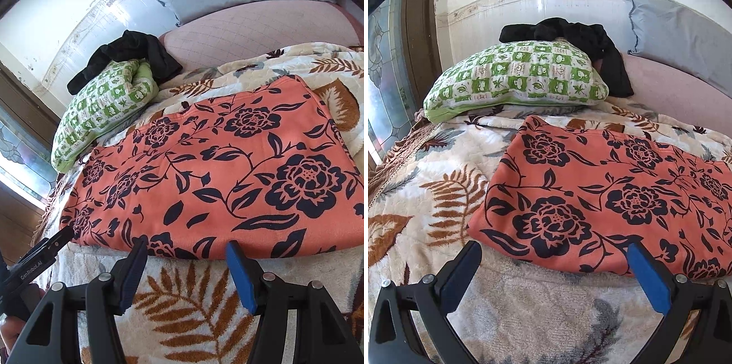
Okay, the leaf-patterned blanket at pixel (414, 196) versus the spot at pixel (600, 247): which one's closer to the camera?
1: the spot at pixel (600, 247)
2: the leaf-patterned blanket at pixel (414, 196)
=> 1
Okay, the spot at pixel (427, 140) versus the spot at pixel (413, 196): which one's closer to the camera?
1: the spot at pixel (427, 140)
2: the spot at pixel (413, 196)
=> 2
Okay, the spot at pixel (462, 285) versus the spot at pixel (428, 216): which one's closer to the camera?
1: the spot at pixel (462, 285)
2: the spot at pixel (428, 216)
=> 1
